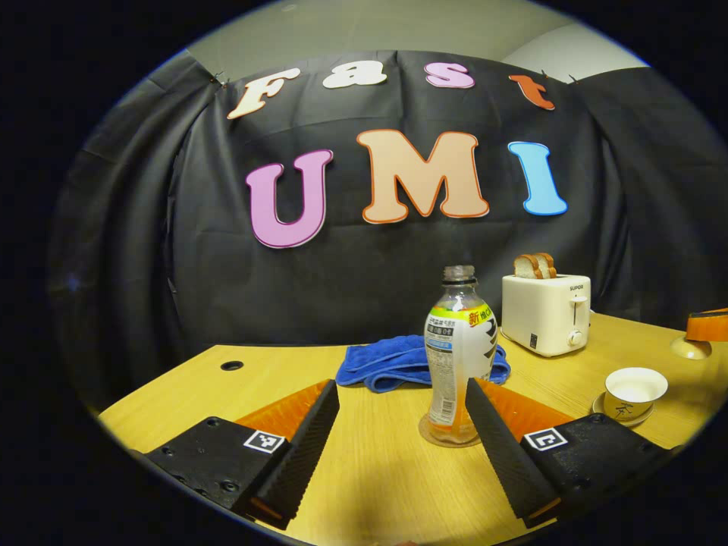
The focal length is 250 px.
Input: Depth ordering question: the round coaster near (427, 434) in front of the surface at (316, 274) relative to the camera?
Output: yes
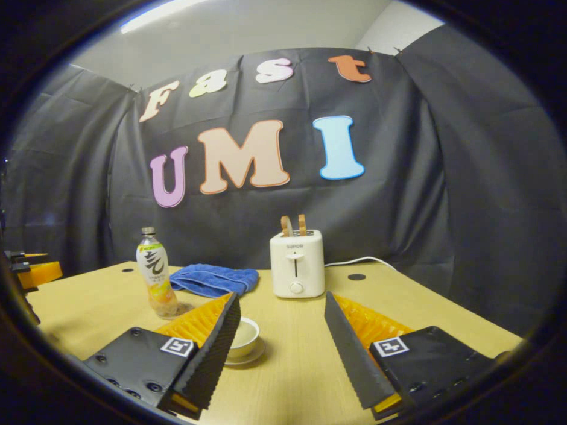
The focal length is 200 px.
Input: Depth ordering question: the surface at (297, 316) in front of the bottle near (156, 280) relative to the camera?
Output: no
